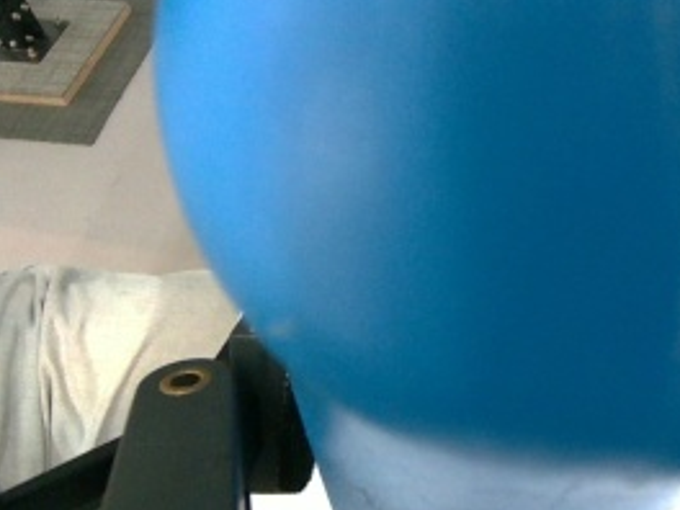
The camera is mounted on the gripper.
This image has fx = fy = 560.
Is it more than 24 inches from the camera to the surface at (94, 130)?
yes
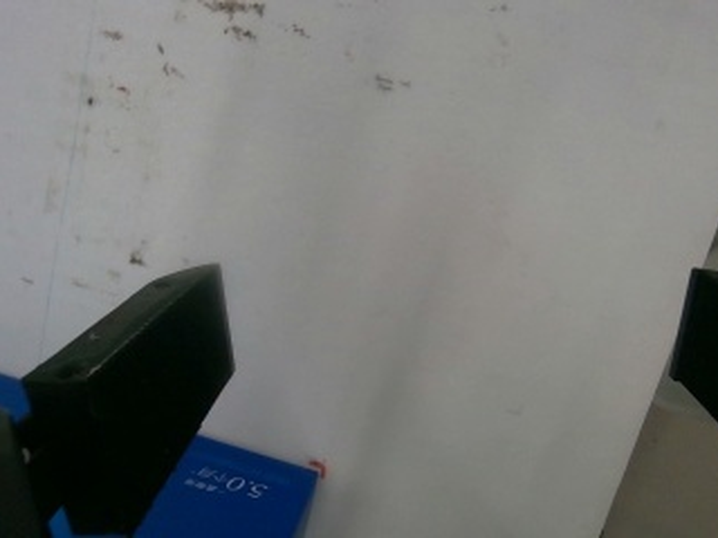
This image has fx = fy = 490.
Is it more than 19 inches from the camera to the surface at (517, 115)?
no
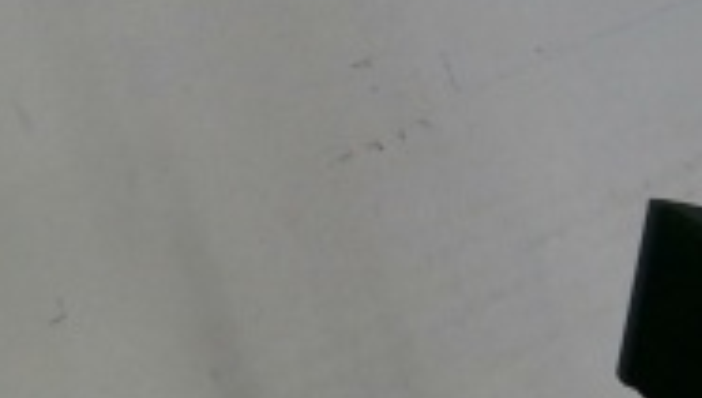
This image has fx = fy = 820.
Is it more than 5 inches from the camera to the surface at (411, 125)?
yes
